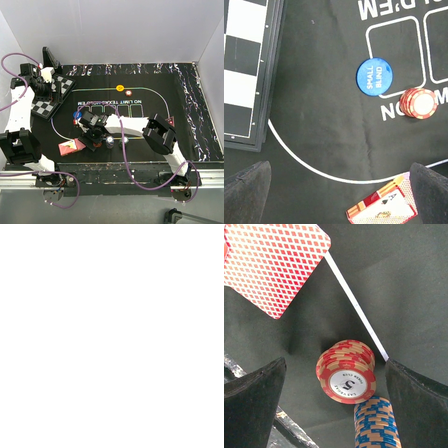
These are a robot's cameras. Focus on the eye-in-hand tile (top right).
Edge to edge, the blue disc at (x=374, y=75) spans 0.050 m.
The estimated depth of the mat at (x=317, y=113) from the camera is 0.321 m.
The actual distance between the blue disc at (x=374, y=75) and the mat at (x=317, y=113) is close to 0.092 m.
